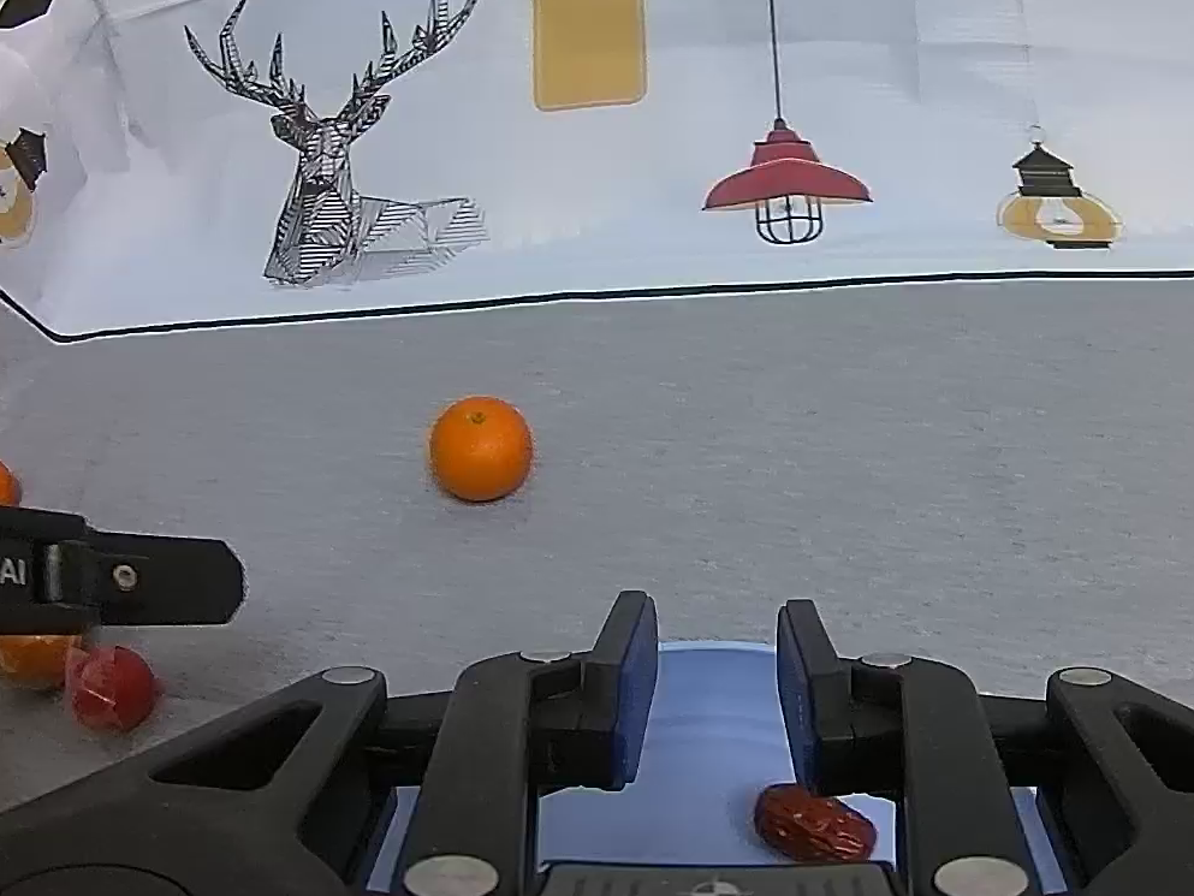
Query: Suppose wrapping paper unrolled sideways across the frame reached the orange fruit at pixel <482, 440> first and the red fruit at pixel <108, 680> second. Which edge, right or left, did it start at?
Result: Right
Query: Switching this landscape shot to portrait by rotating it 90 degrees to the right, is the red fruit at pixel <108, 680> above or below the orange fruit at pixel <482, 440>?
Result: Above
